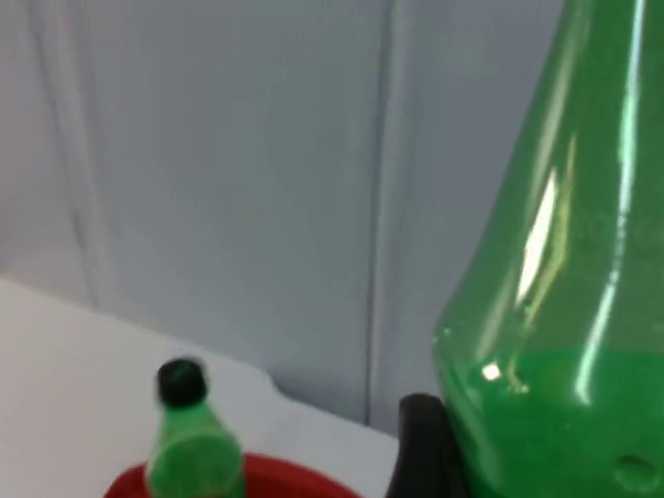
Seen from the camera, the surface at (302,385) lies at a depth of 73.3 cm.
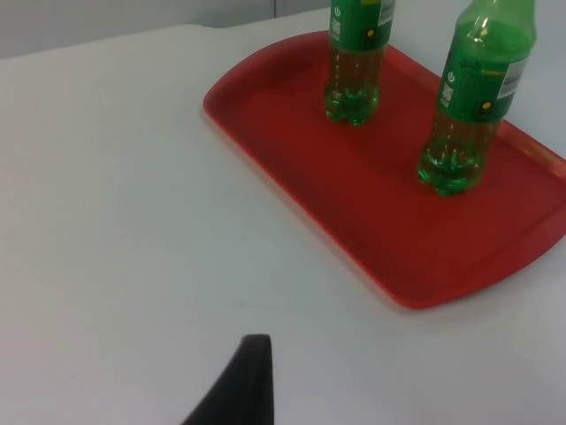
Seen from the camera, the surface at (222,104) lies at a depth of 61.7 cm.
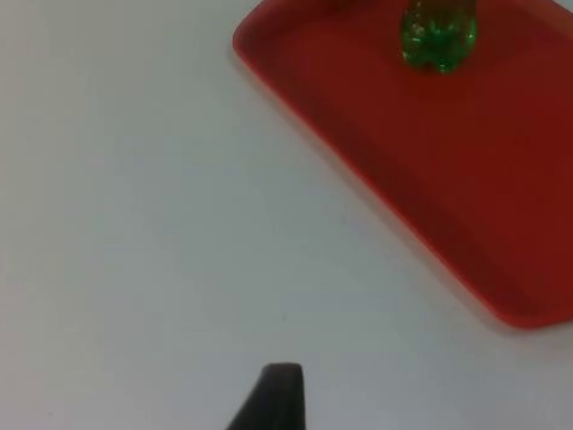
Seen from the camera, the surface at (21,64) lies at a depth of 61.9 cm.
